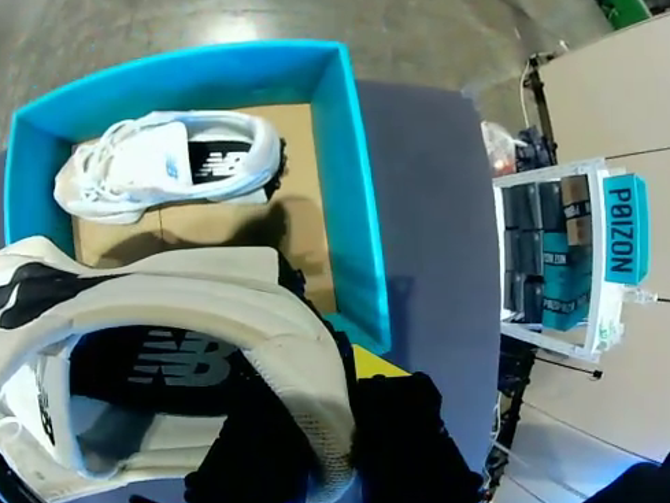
The distance between the lens and point [565, 369] is 1.161 metres.
The z-distance from the camera to point [473, 21] is 1.410 metres.
The distance from the camera to point [540, 352] exceeds that to point [281, 18] by 0.280 metres.
Point [250, 207] appears at a camera distance of 0.341 metres.
From the lens, point [363, 173] is about 0.237 metres away.
Point [233, 209] sits 0.336 metres from the camera.
